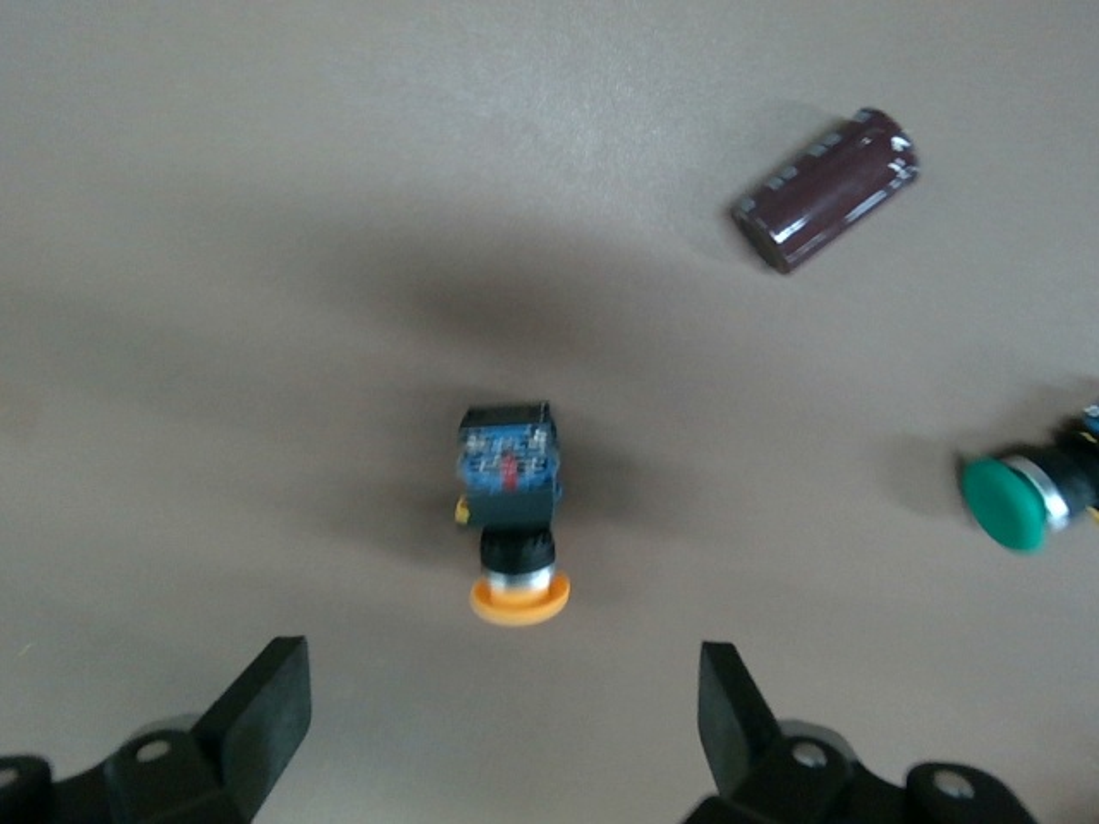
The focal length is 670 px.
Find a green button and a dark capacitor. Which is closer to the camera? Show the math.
Green button: at (1005, 502), depth ≈ 24.9 cm
Dark capacitor: at (861, 163), depth ≈ 20.9 cm
Depths: 20.9 < 24.9
Answer: dark capacitor
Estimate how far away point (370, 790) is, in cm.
32.0
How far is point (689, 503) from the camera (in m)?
0.272
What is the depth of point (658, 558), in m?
0.281
